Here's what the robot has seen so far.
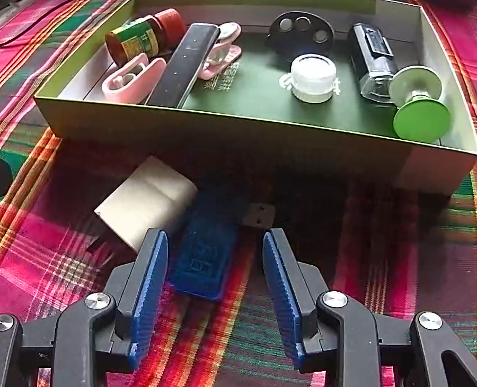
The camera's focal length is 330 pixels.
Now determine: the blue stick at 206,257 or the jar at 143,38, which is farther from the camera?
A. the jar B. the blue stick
A. the jar
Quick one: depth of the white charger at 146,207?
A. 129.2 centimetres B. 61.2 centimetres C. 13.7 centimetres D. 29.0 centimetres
C. 13.7 centimetres
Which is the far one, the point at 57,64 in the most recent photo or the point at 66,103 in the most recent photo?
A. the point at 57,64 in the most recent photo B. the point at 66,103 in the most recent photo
A. the point at 57,64 in the most recent photo
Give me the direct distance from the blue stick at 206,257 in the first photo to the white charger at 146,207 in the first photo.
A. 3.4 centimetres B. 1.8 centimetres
A. 3.4 centimetres
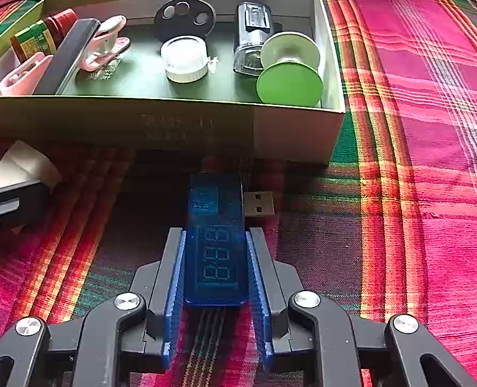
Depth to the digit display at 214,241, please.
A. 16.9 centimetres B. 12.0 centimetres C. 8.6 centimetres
B. 12.0 centimetres
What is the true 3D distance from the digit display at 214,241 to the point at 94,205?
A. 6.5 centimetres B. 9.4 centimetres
A. 6.5 centimetres
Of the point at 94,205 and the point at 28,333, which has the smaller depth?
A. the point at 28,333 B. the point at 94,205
A. the point at 28,333
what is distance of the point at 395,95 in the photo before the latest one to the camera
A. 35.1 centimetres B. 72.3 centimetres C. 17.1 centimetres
C. 17.1 centimetres
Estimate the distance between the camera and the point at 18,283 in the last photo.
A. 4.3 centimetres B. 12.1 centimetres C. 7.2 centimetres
B. 12.1 centimetres
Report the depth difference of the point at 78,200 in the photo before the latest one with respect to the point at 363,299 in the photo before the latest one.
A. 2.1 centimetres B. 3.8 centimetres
B. 3.8 centimetres
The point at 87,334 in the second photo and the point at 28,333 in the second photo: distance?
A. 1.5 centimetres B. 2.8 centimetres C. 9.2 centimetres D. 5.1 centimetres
A. 1.5 centimetres
